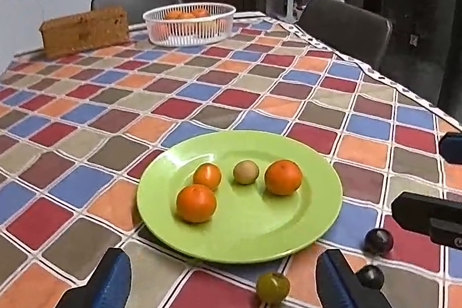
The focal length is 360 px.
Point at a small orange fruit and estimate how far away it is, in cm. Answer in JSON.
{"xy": [284, 175], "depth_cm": 37.0}
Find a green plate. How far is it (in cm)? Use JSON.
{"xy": [254, 226], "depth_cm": 35.0}
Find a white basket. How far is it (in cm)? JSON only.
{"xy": [196, 31], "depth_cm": 91.3}
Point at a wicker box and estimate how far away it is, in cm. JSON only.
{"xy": [99, 28], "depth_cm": 90.7}
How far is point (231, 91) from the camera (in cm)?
63.2
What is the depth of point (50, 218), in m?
0.372
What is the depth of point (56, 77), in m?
0.761
